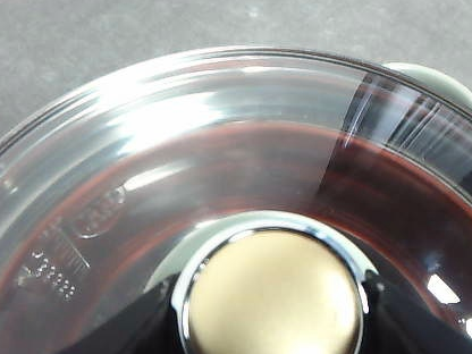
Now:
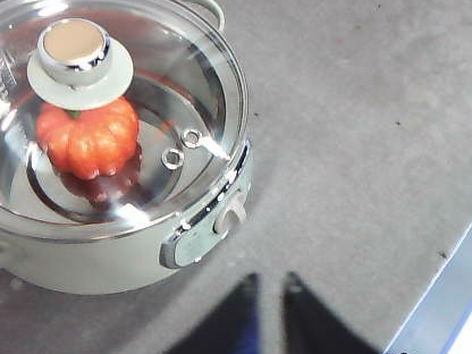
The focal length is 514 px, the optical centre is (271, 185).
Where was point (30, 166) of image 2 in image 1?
out of view
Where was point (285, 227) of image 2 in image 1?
out of view
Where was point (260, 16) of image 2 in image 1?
[451, 73]
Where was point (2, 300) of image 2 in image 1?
out of view
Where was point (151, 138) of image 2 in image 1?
hidden
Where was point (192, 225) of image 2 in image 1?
out of view
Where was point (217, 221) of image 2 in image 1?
out of view
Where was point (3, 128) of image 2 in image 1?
out of view
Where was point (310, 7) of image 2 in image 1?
out of view
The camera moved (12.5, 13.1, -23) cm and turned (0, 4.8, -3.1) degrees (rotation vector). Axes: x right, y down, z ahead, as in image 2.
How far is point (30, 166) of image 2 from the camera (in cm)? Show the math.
In image 1: out of view, so can't triangulate
Depth by eye ≈ 46.8 cm
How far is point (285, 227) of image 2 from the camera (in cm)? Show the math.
In image 1: out of view, so can't triangulate
Depth by eye ≈ 51.9 cm
